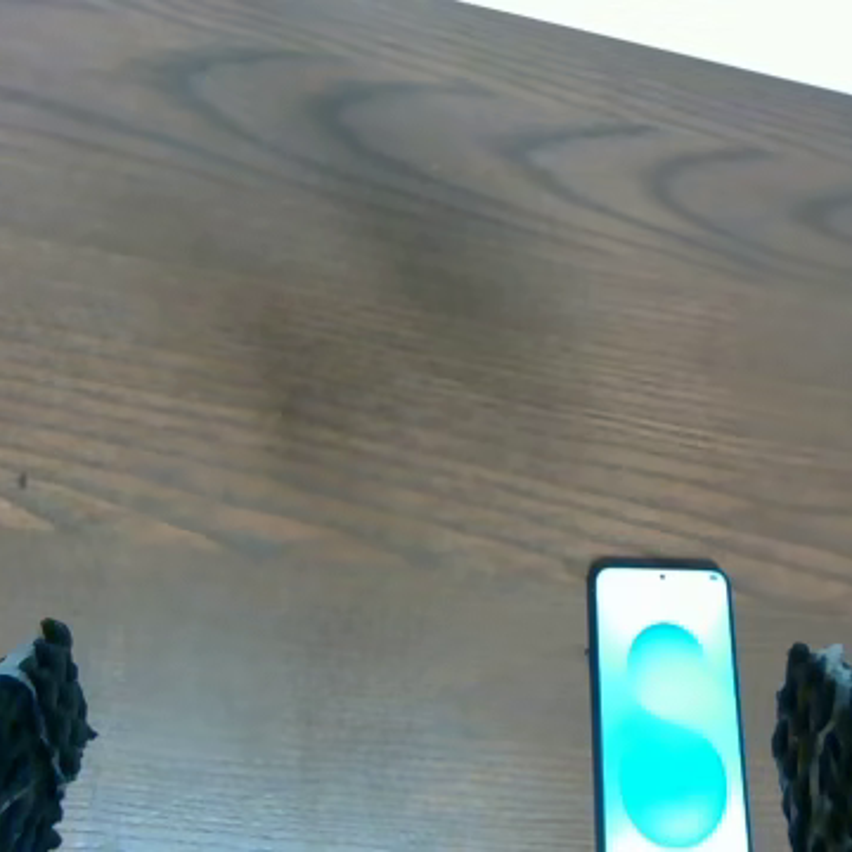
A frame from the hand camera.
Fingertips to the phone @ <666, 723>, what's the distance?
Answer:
about 12.5 in
